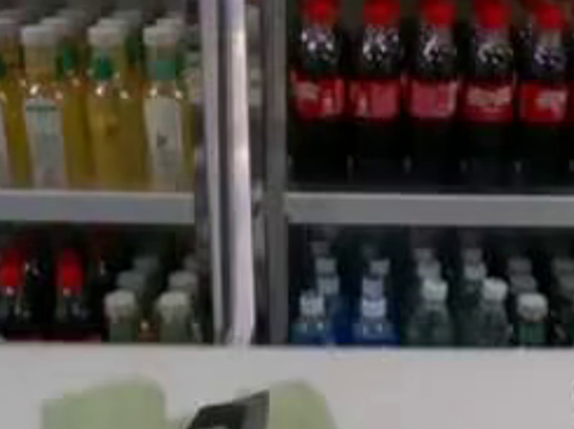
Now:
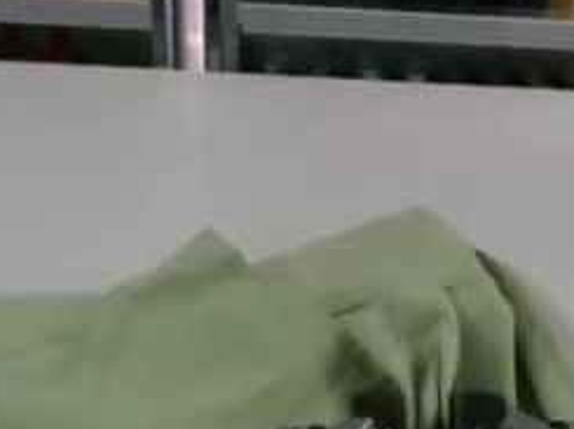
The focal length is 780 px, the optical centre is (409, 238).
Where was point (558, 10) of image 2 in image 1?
out of view
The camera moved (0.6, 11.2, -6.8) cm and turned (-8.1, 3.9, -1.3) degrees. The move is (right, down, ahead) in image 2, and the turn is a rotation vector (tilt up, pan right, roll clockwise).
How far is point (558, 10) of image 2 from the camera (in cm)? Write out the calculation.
Same point in image 1: out of view, so can't triangulate
Estimated depth ≈ 109.8 cm
